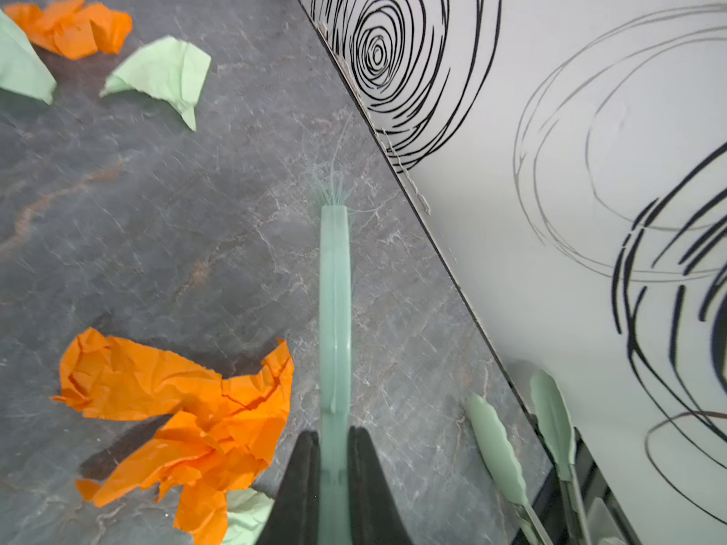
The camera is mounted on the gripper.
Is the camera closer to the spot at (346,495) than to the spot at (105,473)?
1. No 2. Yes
2
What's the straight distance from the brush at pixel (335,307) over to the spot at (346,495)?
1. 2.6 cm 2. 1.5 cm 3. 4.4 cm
3
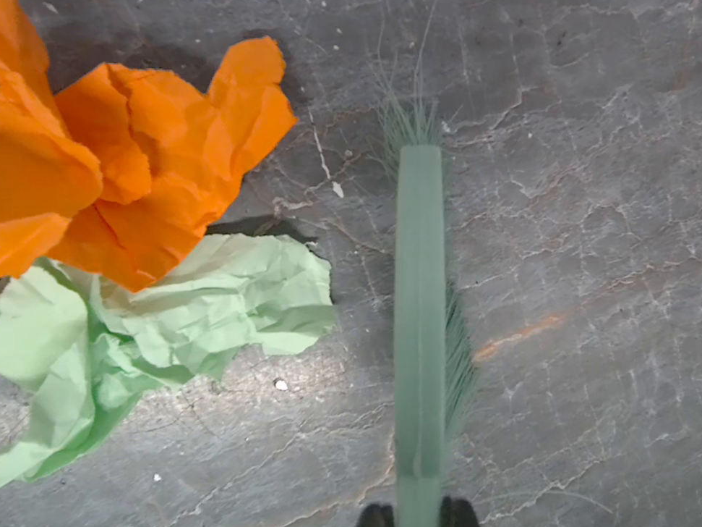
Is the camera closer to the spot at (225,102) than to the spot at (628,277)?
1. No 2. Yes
2
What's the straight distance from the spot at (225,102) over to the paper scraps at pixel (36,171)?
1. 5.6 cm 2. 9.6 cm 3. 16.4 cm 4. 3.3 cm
1
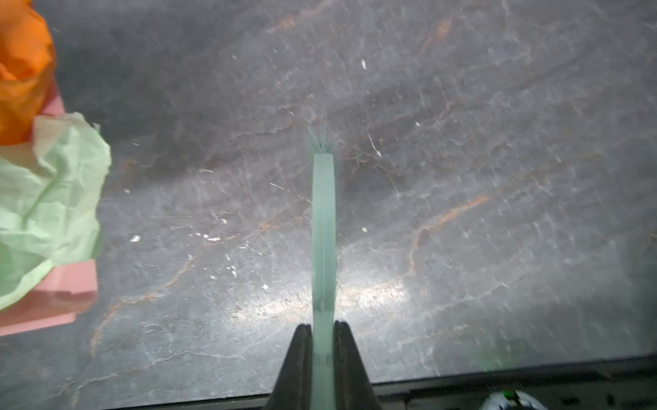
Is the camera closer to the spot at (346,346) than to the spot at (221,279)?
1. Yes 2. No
1
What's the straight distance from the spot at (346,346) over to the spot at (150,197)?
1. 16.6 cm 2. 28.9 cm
2
